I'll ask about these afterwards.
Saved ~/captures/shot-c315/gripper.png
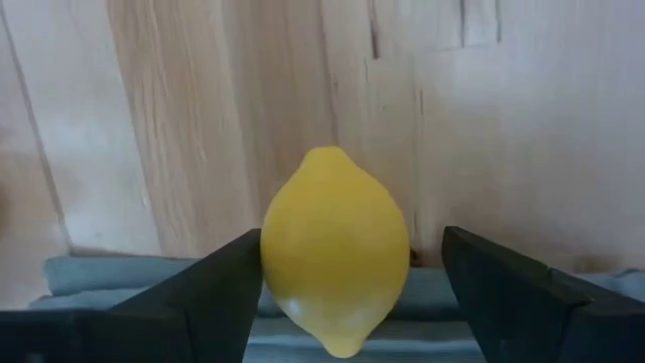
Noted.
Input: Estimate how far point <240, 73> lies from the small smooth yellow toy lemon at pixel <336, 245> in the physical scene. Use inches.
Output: 2.7
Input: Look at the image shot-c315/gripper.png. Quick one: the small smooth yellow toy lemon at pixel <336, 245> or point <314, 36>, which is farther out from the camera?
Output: point <314, 36>
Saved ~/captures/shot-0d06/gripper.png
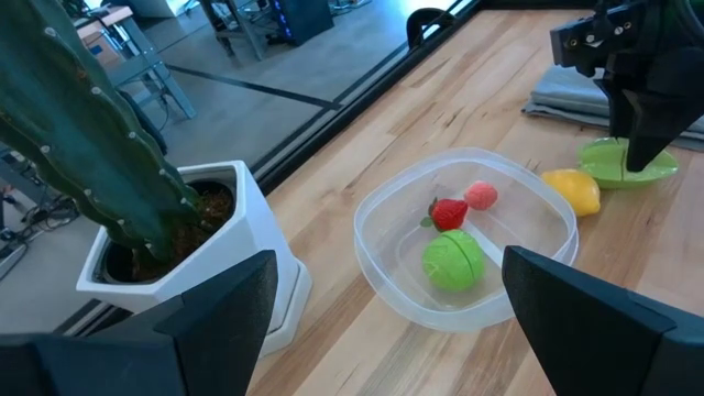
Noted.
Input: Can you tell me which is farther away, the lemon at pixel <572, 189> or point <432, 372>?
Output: lemon at pixel <572, 189>
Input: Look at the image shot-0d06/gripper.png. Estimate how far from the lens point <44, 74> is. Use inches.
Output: 6.9
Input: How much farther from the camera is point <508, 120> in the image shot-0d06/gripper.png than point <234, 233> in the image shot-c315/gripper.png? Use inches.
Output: 13.2
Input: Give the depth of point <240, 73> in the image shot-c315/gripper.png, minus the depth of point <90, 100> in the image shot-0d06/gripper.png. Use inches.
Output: -3.0
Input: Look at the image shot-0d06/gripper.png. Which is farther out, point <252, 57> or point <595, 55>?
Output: point <252, 57>
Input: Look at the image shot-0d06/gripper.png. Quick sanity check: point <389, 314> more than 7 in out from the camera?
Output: Yes
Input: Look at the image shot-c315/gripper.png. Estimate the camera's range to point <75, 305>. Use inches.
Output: 5.4
